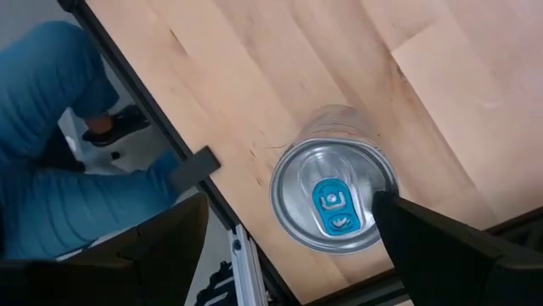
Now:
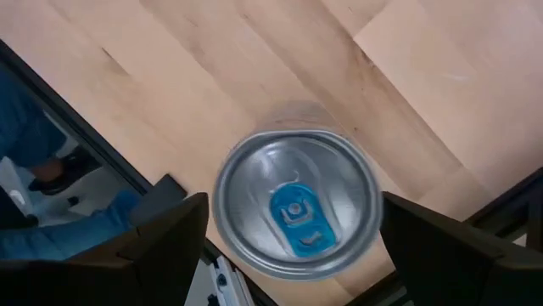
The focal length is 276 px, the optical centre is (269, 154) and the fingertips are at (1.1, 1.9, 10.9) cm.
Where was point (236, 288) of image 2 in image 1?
[248, 255]
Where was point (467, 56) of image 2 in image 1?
[500, 86]
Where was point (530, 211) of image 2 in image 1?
[529, 238]
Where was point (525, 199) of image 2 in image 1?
[528, 227]
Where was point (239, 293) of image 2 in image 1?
[250, 260]
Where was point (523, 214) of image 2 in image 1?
[523, 240]
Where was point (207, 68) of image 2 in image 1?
[256, 61]
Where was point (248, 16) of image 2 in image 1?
[298, 19]
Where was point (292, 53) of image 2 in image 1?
[332, 58]
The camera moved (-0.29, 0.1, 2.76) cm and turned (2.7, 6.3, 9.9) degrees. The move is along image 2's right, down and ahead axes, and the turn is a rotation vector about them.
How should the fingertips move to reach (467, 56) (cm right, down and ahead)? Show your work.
Same point in image 1: (500, 86)
Lens distortion: small
With the camera's turn undone = (500, 86) rotated by (-2.7, -6.3, -9.9) degrees = (438, 72)
Shift in x = 438 − 467 = -29 px
Pixels from centre = 438 − 269 = 169 px
Depth = (focal length × move right − pixels from centre × move ahead) ÷ shift = (276 × (-0.29) − 169 × 2.76) ÷ (-29) = (-80.04 − 466.44) ÷ (-29) = -546.48 ÷ (-29) = 18.8 cm
Right of the camera ≈ 13.8 cm
Down from the camera ≈ -6.8 cm
From the fingertips = (right, down, depth) − fingertips = (13.8, -6.8, 18.8) − (1.1, 1.9, 10.9) = (12.7, -8.7, 7.9) cm
Would closing now pinch that exact spot? no
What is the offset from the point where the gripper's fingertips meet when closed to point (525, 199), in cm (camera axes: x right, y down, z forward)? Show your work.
Same point in image 1: (528, 227)
Lens distortion: small
With the camera's turn undone = (528, 227) rotated by (-2.7, -6.3, -9.9) degrees = (487, 194)
Shift in x = 487 − 525 = -38 px
Pixels from centre = 487 − 269 = 218 px
Depth = (focal length × move right − pixels from centre × move ahead) ÷ shift = (276 × (-0.29) − 218 × 2.76) ÷ (-38) = (-80.04 − 601.68) ÷ (-38) = -681.72 ÷ (-38) = 17.9 cm
Right of the camera ≈ 16.9 cm
Down from the camera ≈ 2.9 cm
From the fingertips = (right, down, depth) − fingertips = (16.9, 2.9, 17.9) − (1.1, 1.9, 10.9) = (15.8, 1.0, 7.0) cm
Would closing now pinch that exact spot? no
